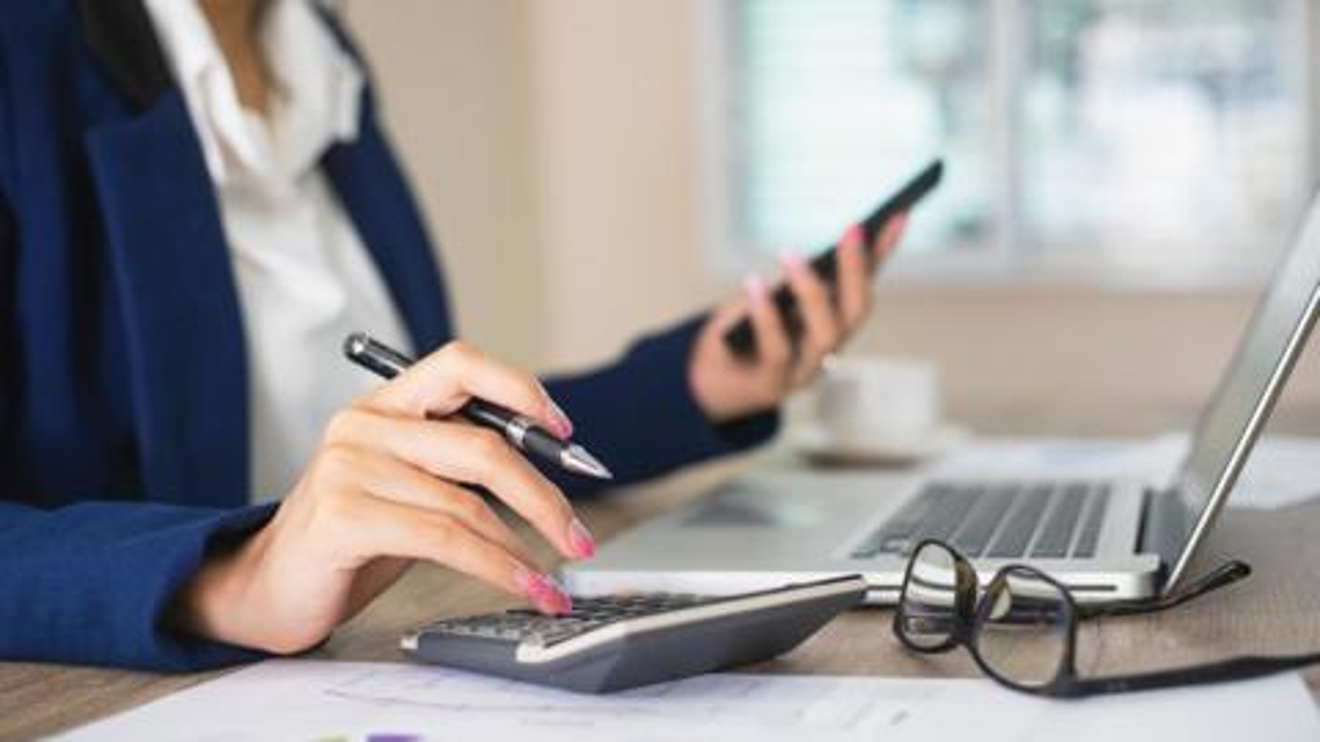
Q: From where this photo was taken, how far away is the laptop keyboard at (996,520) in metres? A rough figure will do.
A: Somewhere near 1.5 m.
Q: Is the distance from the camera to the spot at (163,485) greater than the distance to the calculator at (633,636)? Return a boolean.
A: true
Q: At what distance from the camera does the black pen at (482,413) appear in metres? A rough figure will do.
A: The camera is 1.3 m from the black pen at (482,413).
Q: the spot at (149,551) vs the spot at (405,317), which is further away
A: The spot at (405,317) lies farther out.
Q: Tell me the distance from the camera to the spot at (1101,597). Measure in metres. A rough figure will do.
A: About 1.3 m from the camera.
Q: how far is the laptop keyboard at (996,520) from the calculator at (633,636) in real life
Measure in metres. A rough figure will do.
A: It's about 0.4 m.
